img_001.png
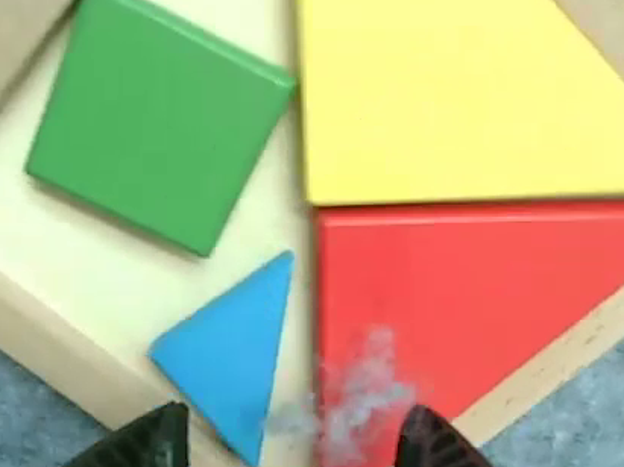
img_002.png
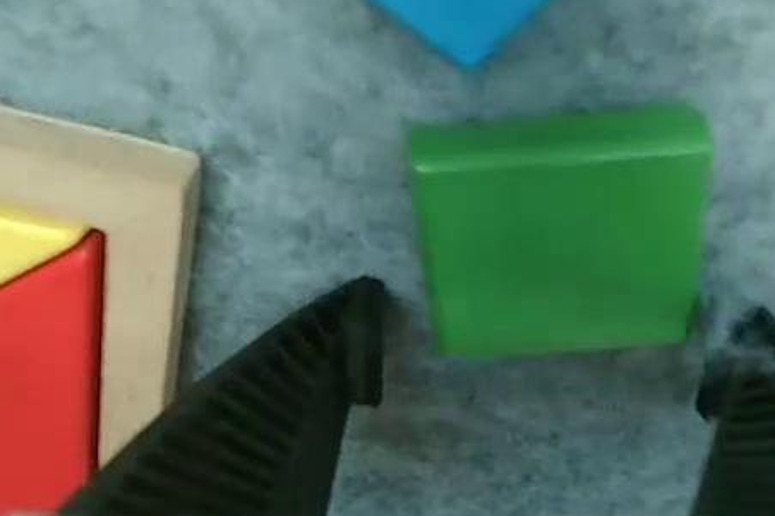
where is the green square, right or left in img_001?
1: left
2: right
1

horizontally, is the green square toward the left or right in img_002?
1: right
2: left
1

